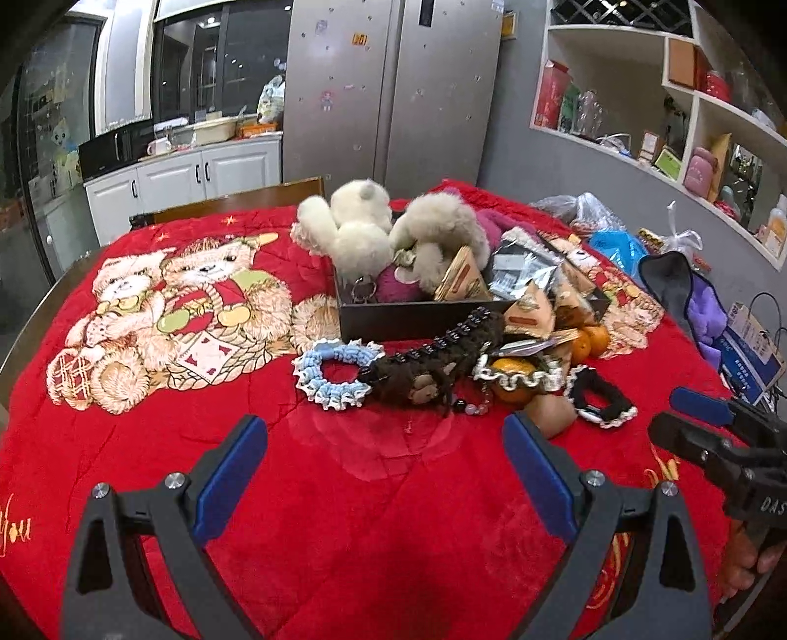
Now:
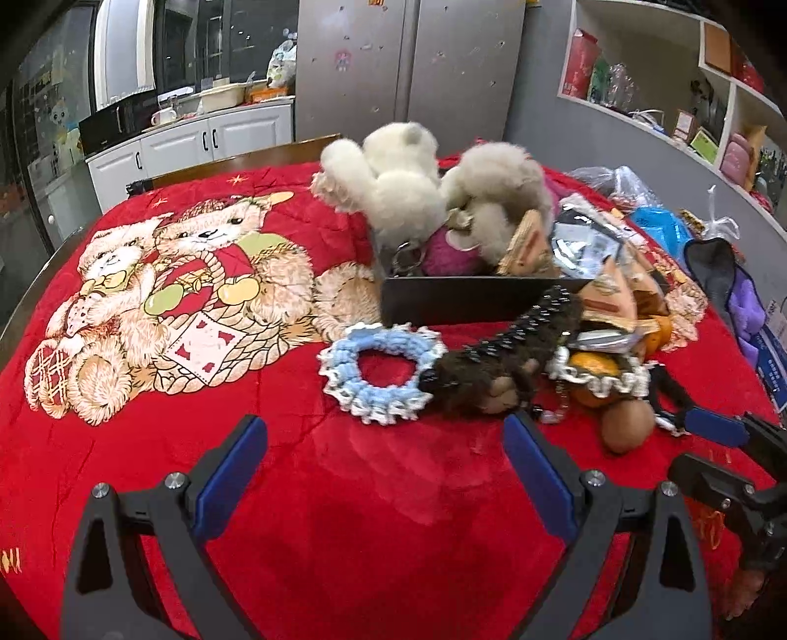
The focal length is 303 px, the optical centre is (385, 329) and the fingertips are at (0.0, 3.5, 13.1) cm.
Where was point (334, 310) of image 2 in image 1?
[307, 331]
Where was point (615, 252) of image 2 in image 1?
[547, 275]
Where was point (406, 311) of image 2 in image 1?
[359, 330]
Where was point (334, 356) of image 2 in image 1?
[303, 362]
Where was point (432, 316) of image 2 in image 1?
[380, 334]
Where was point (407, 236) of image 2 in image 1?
[360, 273]
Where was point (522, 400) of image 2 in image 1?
[443, 393]
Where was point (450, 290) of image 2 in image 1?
[393, 314]
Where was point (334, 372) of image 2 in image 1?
[303, 372]
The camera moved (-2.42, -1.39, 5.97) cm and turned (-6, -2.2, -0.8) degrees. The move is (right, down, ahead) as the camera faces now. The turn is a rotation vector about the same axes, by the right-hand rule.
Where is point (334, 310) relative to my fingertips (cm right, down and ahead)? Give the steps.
Same point in image 1: (307, 331)
Lens distortion: too large to triangulate
Estimated depth ≈ 20.1 cm
Right of the camera = (x − centre x) × depth / focal length = (334 − 385) × 20.1 / 303 = -3.4 cm
Down from the camera = (y − centre y) × depth / focal length = (310 − 329) × 20.1 / 303 = -1.3 cm
Offset = (right, down, depth) − fingertips = (-3.4, -1.3, 20.1) − (0.0, 3.5, 13.1) = (-3.4, -4.8, 7.0) cm
If I closed now, would that point be between the fingertips? no
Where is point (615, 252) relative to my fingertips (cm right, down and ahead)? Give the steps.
Same point in image 1: (547, 275)
Lens distortion: too large to triangulate
Estimated depth ≈ 21.0 cm
Right of the camera ≈ 20.8 cm
Down from the camera ≈ -7.0 cm
Offset = (right, down, depth) − fingertips = (20.8, -7.0, 21.0) − (0.0, 3.5, 13.1) = (20.8, -10.5, 7.9) cm
If I closed now, would that point be between the fingertips? no
